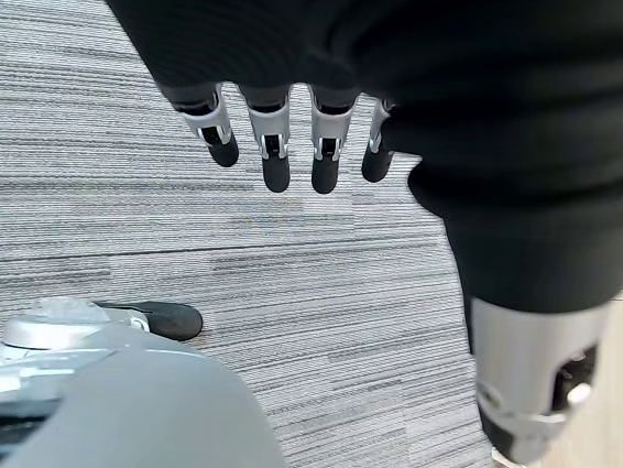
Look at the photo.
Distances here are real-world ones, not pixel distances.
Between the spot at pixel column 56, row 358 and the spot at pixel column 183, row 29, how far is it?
6.6 inches
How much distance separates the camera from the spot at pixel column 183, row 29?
2.7 inches
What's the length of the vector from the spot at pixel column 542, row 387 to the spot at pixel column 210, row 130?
5.6 inches
